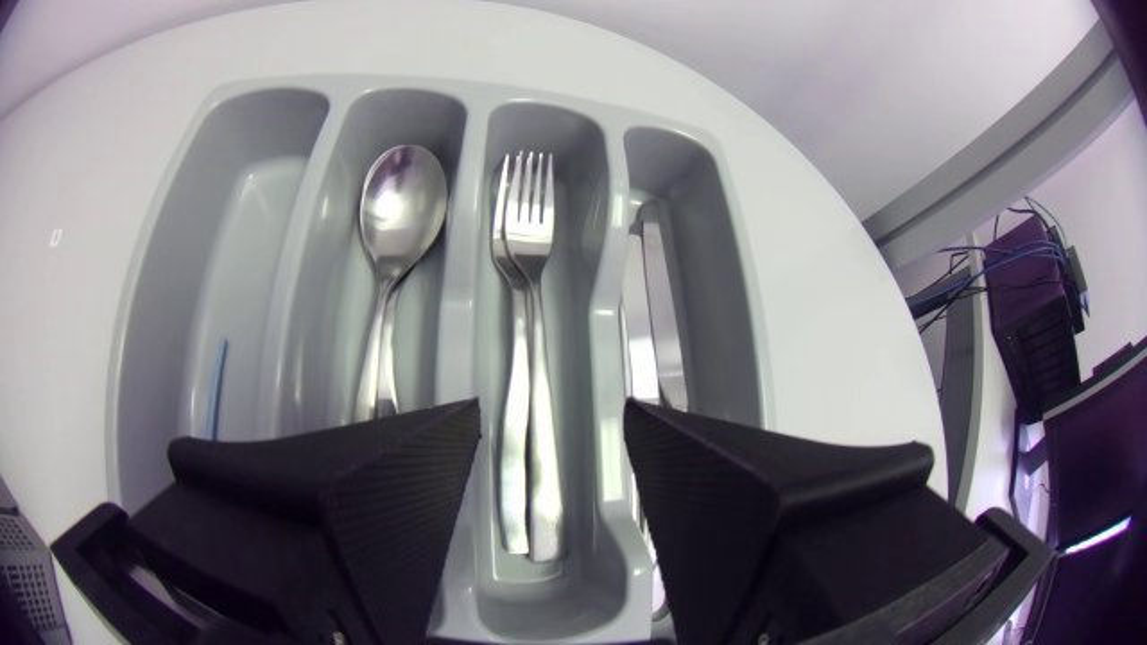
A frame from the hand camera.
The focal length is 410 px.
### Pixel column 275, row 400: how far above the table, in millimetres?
54 mm

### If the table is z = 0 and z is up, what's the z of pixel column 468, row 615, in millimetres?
49 mm

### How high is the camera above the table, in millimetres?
187 mm

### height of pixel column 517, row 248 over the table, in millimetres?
16 mm

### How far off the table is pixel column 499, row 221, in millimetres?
20 mm

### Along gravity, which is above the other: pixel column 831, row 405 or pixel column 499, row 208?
pixel column 499, row 208

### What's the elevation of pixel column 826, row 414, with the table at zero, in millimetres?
0 mm

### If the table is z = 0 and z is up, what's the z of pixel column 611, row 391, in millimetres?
26 mm

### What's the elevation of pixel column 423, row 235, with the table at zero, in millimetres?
18 mm

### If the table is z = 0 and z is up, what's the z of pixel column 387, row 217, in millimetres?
22 mm

